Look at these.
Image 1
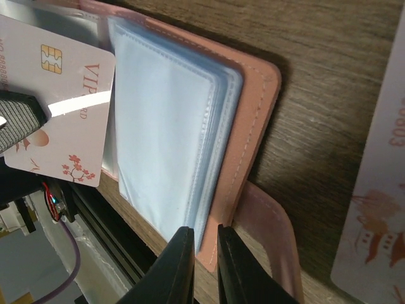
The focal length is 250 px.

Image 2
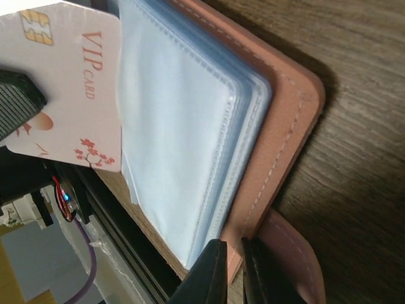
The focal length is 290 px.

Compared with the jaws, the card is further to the left in the image.
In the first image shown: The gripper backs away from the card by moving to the right.
